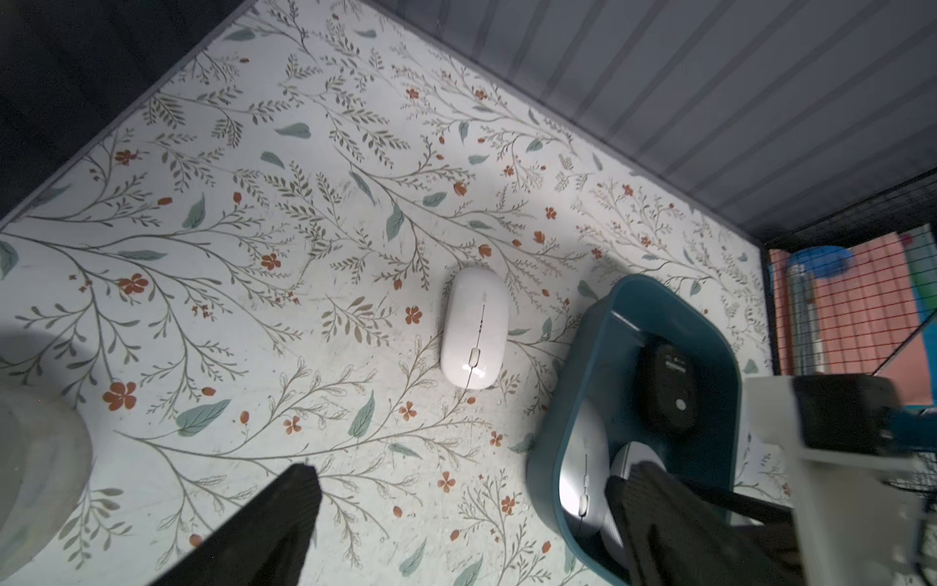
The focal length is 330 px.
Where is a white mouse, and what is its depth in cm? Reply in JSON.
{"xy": [476, 314], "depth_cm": 29.5}
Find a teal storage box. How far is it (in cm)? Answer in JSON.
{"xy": [642, 308], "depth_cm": 35.7}
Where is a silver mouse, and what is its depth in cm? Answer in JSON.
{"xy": [583, 470], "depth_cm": 28.2}
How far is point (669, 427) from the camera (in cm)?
32.2
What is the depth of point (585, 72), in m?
0.437
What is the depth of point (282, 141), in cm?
31.7
